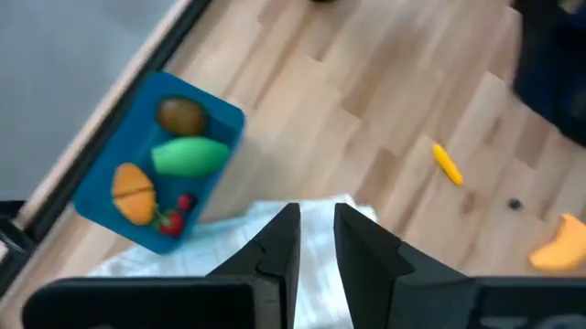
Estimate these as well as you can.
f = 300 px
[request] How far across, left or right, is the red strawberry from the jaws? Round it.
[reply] left: 16 centimetres
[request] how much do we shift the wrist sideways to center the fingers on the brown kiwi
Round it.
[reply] left: 15 centimetres
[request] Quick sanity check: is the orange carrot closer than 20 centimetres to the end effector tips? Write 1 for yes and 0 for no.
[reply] 0
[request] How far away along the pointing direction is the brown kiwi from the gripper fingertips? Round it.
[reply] 27 centimetres
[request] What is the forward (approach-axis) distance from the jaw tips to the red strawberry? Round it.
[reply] 22 centimetres
